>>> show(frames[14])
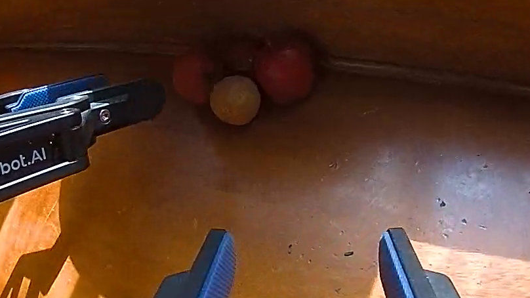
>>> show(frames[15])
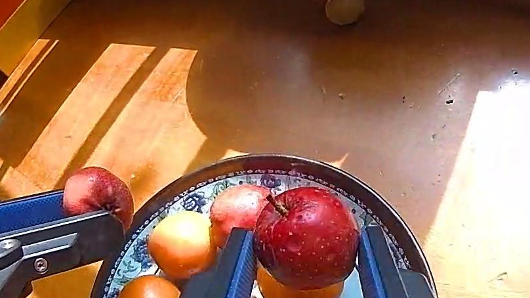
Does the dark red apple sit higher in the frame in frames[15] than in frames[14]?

No.

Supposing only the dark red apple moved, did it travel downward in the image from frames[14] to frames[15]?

Yes.

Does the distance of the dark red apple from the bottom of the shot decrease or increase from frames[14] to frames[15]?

Decrease.

